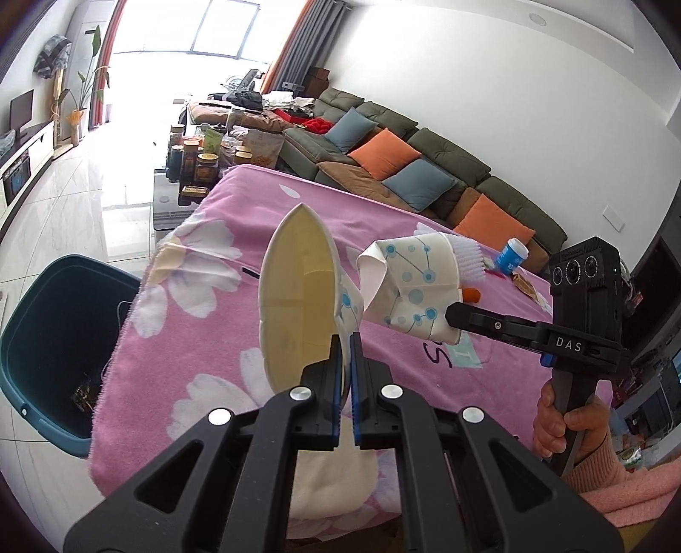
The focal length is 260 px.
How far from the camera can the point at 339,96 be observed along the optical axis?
2256 mm

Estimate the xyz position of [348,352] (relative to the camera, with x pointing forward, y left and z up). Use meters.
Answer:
(0.105, -0.002, -0.033)

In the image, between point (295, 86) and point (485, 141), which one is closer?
point (485, 141)

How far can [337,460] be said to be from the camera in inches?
5.09

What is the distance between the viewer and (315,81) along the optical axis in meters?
2.562

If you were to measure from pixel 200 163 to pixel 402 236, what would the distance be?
82.5cm

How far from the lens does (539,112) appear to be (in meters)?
1.146

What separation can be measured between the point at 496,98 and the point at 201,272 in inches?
83.39

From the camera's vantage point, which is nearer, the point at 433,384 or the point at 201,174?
the point at 433,384

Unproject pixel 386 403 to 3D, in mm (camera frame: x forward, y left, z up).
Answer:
(72, -13, -40)

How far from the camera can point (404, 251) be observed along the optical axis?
20.9 centimetres

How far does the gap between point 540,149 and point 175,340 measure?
6.472ft

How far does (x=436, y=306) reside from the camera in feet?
0.664

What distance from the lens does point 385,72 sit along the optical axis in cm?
203.0

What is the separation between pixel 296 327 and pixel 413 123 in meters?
2.179

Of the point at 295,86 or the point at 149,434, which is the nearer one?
the point at 149,434

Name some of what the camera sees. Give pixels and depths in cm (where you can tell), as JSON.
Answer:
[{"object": "squashed paper cup", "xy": [298, 297], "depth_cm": 12.2}, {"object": "pink flowered tablecloth", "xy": [204, 331], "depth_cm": 15.8}, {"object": "dark blue trash bin", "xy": [55, 348]}, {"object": "sofa", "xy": [451, 157], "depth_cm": 156.4}, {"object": "blue-labelled cup", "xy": [513, 257], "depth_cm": 48.7}, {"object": "cluttered coffee table", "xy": [213, 157], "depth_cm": 82.0}]

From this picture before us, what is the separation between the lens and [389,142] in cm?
170.1
